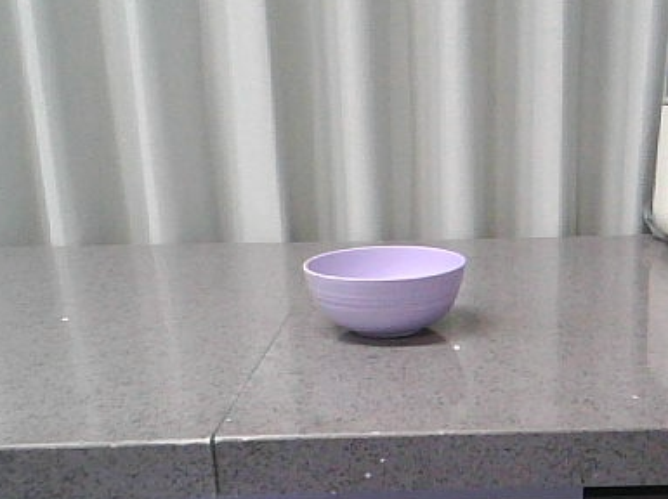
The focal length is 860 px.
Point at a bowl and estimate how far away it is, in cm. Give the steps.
Location: (377, 290)
Edge pixels: (311, 291), (457, 291)
Size in the image = 457 - 311 = 146 px
Actual size ≈ 11.5 cm
Distance from the camera = focal length × actual size / size in the image = 860 × 11.5 / 146 = 67.7 cm
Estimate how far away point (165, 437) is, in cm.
51.9
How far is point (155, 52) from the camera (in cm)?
106.1
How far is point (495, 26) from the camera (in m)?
1.077
